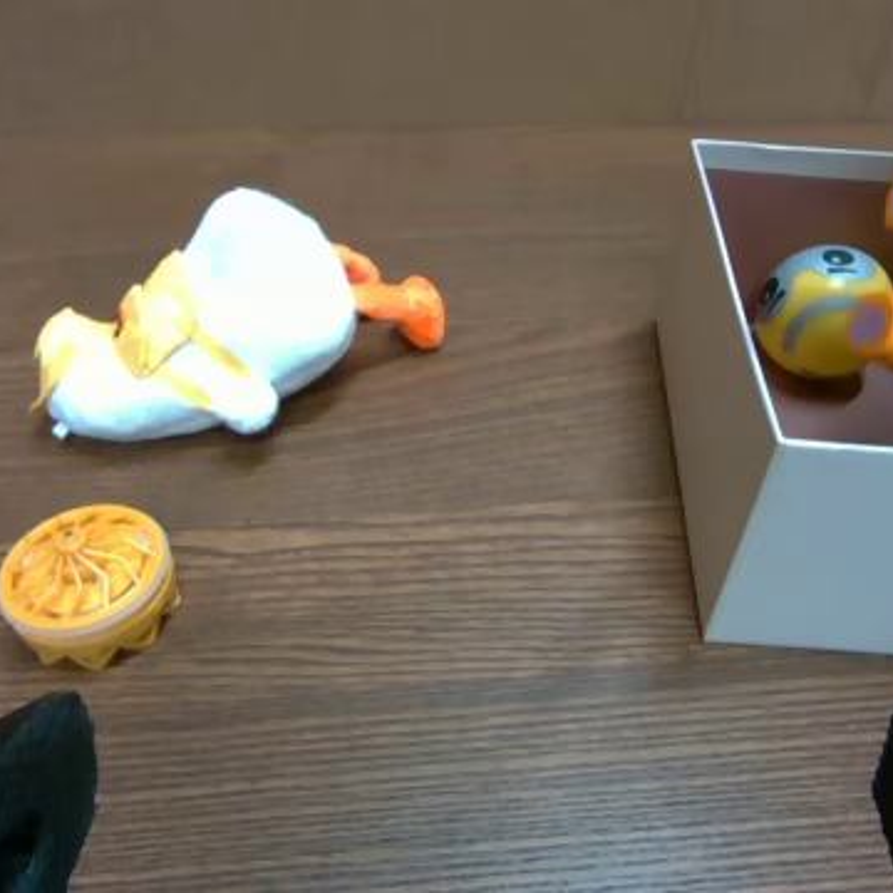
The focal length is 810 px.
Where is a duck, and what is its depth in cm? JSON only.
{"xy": [226, 333], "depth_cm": 30.5}
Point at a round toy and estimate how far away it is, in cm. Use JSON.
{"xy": [827, 274], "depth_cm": 33.8}
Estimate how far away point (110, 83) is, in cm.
53.8
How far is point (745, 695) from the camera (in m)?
0.256
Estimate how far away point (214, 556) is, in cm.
28.8
